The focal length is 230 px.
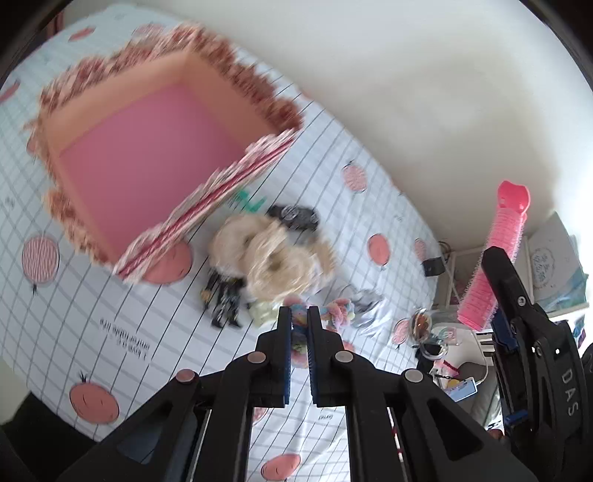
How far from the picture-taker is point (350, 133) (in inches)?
19.41

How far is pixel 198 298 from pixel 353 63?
1.664 feet

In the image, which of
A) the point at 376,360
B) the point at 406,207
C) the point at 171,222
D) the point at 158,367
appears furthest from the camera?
the point at 406,207

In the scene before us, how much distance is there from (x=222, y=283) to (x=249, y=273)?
0.047 meters

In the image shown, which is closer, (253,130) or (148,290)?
(148,290)

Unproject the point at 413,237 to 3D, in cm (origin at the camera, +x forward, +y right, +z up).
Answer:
(49.8, 28.8, 4.1)

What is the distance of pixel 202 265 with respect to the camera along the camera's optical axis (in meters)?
0.248

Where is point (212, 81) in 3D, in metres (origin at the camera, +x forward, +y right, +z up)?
(0.219, -0.108, 0.227)

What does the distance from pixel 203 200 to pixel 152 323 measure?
15.0 cm

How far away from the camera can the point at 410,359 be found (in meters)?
0.430

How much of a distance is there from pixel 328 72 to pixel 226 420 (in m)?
0.554

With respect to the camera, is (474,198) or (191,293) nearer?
(191,293)

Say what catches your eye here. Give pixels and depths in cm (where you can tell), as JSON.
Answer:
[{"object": "dark hair tie", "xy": [294, 217]}, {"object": "pink frilled box", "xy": [148, 159], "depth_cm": 22.1}]

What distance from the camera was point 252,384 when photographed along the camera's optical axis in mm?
67

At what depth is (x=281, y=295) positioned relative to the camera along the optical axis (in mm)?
218

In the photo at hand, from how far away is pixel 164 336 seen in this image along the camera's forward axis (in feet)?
0.690

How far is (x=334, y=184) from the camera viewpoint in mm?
381

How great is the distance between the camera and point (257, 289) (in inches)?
8.26
